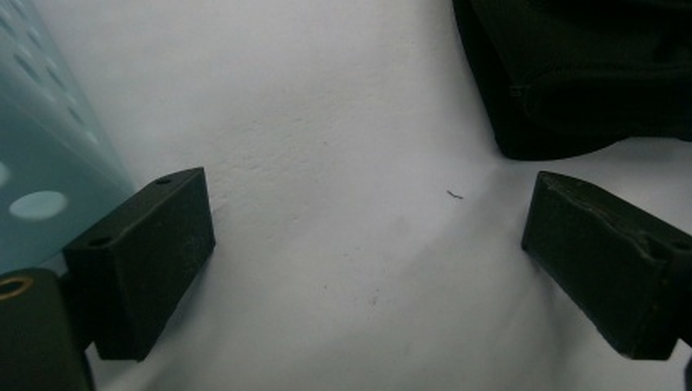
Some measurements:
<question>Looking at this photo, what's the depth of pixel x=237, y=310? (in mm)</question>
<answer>About 90 millimeters from the camera.</answer>
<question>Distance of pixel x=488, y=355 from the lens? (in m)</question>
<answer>About 0.087 meters from the camera.</answer>
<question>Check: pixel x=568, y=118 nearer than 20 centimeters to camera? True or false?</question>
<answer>True.</answer>
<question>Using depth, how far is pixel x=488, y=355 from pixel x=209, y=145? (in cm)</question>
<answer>Estimated: 9.8 centimeters.</answer>
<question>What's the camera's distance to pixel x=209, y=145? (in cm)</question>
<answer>About 11.1 centimeters.</answer>
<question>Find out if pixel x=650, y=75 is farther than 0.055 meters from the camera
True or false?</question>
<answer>True.</answer>
